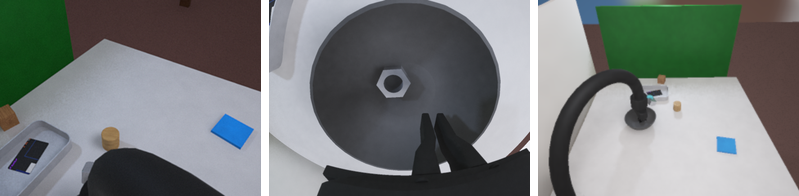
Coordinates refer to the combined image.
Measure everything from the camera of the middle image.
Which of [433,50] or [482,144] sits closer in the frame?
[433,50]

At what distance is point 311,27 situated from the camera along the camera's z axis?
87 mm

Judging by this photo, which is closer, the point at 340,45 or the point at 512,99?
the point at 340,45

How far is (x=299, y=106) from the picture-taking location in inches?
5.38

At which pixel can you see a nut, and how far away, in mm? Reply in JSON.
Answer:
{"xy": [394, 89], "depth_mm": 110}

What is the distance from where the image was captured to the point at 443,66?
3.97 inches

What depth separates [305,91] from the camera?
0.125 metres

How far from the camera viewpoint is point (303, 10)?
0.248 ft

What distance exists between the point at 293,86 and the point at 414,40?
0.552 feet

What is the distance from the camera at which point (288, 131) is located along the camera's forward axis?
173 millimetres

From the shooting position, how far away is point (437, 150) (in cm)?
11.9

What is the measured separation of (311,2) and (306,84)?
0.101 meters

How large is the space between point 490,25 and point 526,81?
0.123 meters

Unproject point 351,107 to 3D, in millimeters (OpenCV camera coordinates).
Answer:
(-48, 9, 113)

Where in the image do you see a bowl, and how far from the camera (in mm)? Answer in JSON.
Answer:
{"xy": [432, 65], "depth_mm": 105}

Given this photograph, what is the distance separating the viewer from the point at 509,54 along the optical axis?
0.096 m

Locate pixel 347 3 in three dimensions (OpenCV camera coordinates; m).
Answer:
(-0.049, -0.088, 0.080)

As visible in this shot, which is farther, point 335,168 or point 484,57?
point 484,57

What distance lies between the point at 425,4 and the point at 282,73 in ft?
0.636
